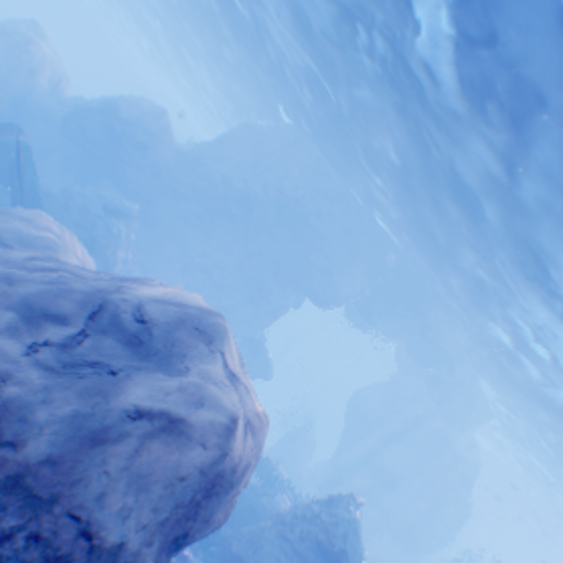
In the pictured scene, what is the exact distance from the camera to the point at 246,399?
6.81 metres

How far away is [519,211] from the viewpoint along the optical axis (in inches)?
658

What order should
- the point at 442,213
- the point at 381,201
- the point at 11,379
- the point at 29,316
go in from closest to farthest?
the point at 11,379, the point at 29,316, the point at 442,213, the point at 381,201

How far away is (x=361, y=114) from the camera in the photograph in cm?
2193

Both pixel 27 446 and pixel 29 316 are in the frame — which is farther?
pixel 29 316

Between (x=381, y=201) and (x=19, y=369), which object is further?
(x=381, y=201)

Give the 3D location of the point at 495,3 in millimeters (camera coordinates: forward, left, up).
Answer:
(11901, -3764, 4761)

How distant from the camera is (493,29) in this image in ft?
40.9

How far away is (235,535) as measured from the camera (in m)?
15.8

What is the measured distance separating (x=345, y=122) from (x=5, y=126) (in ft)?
36.5

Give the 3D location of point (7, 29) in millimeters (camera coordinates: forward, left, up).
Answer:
(27041, 10478, 9441)

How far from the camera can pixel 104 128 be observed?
90.5 feet

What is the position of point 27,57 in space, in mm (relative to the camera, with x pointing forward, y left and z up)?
(27645, 9987, 8607)

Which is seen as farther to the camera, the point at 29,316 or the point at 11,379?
the point at 29,316

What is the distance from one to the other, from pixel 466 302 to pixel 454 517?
16717 mm

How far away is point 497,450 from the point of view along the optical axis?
1983 inches

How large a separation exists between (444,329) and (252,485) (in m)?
15.0

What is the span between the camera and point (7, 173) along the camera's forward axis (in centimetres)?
1977

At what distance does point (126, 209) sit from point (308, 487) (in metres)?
22.0

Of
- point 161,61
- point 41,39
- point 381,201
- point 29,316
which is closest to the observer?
point 29,316

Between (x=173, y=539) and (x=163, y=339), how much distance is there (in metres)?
2.05

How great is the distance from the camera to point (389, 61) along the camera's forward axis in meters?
17.3

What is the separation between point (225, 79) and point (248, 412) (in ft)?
107
